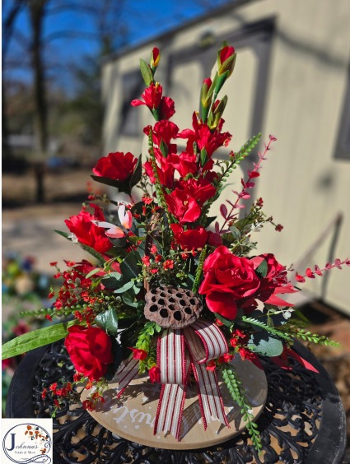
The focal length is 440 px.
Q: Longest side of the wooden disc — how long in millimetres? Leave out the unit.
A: 289
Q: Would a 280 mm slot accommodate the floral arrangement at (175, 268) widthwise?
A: No.
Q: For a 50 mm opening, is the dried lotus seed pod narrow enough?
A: No.
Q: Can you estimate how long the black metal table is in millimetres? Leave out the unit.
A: 602
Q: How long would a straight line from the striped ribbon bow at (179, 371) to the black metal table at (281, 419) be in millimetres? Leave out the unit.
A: 272
